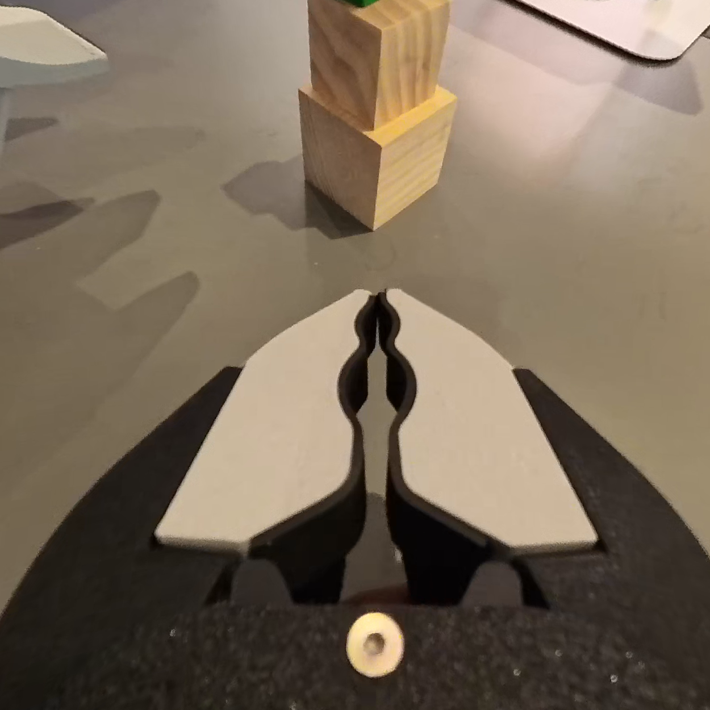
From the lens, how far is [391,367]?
0.102 m

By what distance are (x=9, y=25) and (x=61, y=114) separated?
0.120 metres

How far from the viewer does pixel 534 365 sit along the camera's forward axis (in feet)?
0.629

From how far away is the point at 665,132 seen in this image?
0.269 meters

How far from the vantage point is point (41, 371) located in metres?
0.183

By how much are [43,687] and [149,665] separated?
0.042ft

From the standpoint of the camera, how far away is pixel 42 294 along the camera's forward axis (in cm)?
19.9

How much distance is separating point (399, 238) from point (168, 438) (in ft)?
0.546

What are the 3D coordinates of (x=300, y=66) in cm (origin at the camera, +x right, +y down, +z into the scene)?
(-3.4, -18.6, 28.2)

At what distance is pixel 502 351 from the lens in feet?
0.637

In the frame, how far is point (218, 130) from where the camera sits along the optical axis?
25.1cm

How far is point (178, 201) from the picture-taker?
22.6 cm

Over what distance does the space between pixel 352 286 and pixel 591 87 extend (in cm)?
23.3

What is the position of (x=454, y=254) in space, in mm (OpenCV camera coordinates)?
(49, -51, 218)

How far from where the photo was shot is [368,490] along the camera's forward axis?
0.548 ft

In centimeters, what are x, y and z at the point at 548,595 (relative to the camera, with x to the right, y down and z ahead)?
(2.5, 3.0, 5.8)
